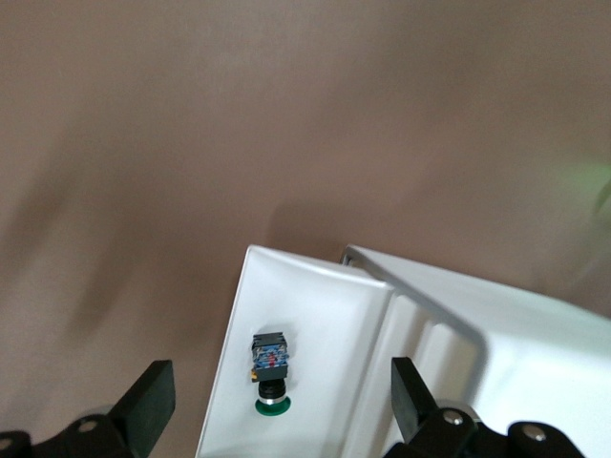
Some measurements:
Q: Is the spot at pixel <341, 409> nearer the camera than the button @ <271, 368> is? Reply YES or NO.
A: NO.
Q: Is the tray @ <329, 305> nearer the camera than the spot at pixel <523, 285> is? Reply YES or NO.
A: YES.
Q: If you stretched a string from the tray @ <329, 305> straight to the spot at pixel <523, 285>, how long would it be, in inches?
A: Estimated: 13.2 in.
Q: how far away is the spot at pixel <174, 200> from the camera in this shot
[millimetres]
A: 424 mm.
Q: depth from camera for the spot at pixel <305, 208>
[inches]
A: The camera is 18.0 in from the spot at pixel <305, 208>.
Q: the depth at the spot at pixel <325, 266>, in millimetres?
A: It's 347 mm away.
